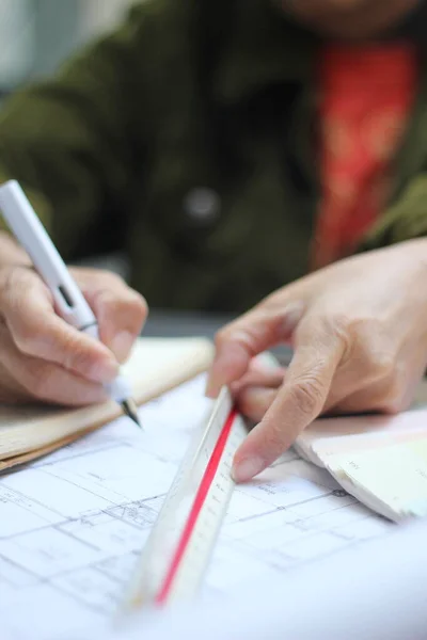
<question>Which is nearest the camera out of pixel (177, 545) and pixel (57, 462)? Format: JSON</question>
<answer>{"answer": "pixel (177, 545)"}</answer>
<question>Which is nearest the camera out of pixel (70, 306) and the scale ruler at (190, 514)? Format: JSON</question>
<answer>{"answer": "scale ruler at (190, 514)"}</answer>
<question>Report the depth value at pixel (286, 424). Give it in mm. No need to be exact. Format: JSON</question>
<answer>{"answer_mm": 543}</answer>
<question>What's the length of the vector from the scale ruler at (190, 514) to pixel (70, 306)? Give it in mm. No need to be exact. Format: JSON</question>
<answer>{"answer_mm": 183}</answer>
